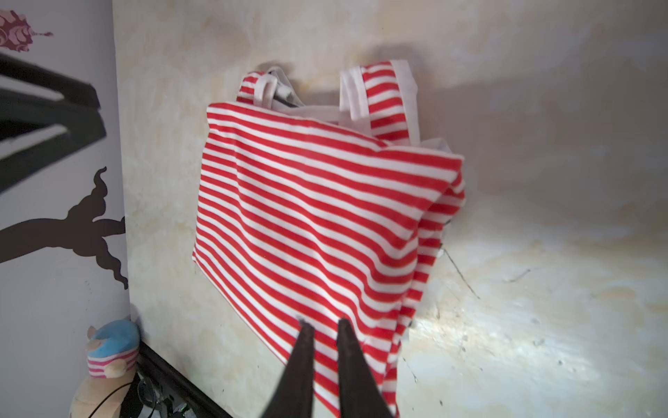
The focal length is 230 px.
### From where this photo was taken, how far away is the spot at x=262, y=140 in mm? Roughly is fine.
171

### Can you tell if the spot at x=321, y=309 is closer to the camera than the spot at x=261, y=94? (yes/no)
Yes.

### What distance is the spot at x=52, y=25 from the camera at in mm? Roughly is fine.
429

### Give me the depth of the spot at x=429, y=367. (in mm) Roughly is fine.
163

